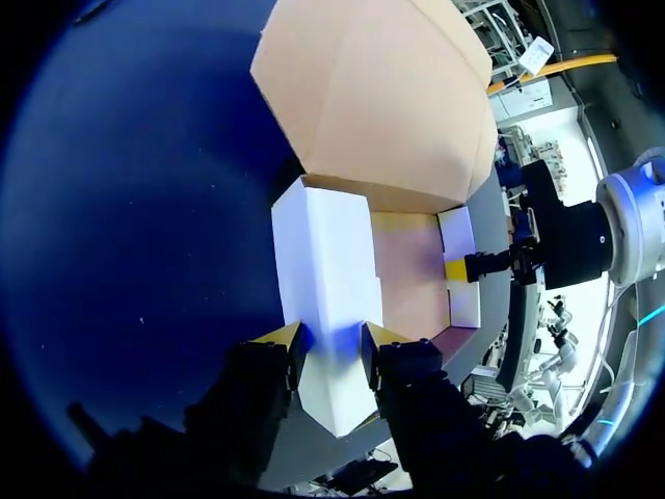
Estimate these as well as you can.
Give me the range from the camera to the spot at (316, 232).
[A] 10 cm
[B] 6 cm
A
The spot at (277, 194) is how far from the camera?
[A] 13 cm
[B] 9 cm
A
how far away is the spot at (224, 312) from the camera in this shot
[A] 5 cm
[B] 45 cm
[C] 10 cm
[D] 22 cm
C
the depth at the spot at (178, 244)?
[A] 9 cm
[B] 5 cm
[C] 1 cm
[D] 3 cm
A
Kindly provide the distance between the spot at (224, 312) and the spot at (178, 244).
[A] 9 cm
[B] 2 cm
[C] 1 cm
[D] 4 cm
D
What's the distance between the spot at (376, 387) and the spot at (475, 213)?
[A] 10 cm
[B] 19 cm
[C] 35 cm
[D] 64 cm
C
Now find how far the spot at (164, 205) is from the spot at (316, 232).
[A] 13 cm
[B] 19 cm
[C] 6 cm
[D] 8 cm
D
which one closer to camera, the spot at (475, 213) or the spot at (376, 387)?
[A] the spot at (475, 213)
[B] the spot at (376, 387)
B
